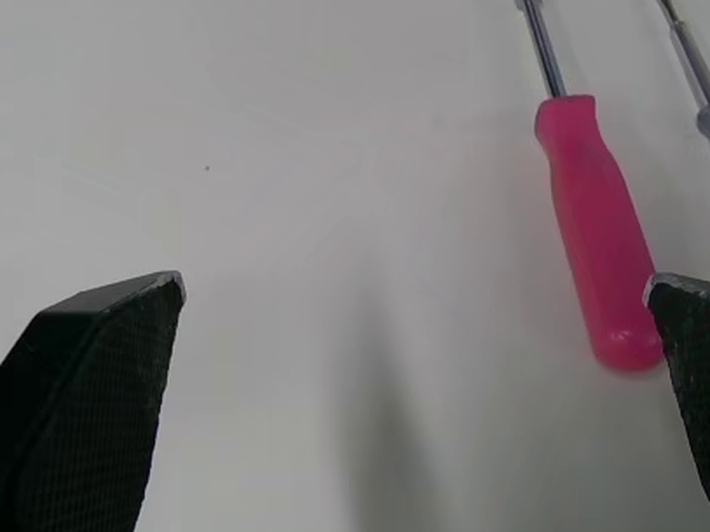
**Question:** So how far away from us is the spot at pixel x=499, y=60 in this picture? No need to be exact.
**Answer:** about 23 cm

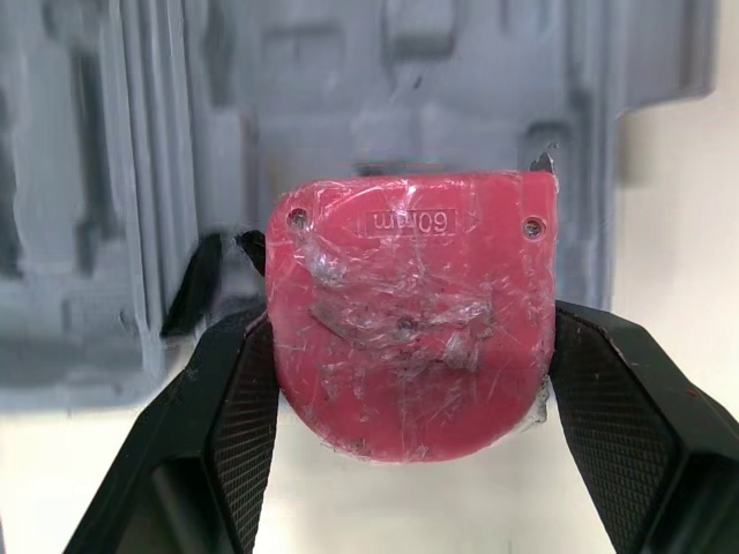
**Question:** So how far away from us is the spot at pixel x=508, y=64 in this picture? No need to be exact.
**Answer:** about 13 cm

